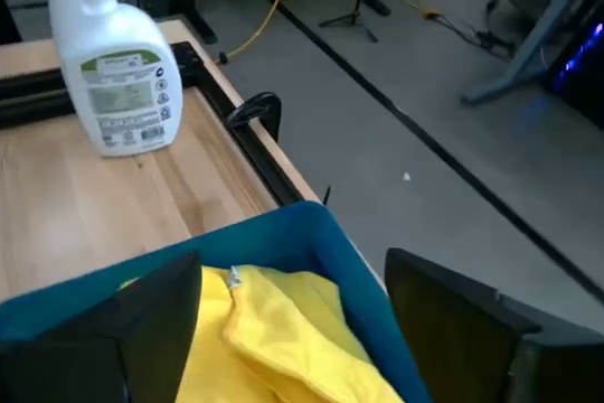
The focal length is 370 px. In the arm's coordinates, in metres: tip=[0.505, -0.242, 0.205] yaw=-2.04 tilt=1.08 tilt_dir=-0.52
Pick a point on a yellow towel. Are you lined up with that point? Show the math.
Yellow towel: at (274, 329)
Spot straight below the gripper: (262, 386)
Error right in the image ≈ 0.006 m
Error up in the image ≈ 0.029 m
Image right, in the arm's axes = (cos(yaw), sin(yaw)) = (cos(-2.04), sin(-2.04)) = (-0.452, -0.892)
Image up, in the arm's axes = (-sin(yaw), cos(yaw)) = (0.892, -0.452)
Move = error right × image right + error up × image up = 0.006 × (-0.452, -0.892) + 0.029 × (0.892, -0.452) = (0.023, -0.018) m
New position = tip + move = (0.505, -0.242) + (0.023, -0.018) = (0.528, -0.260) m
Distance to move = √(0.023² + (-0.018)²) = 0.029 m
Lined up (within 0.02 m)? 0.029 ≥ 0.02, so no
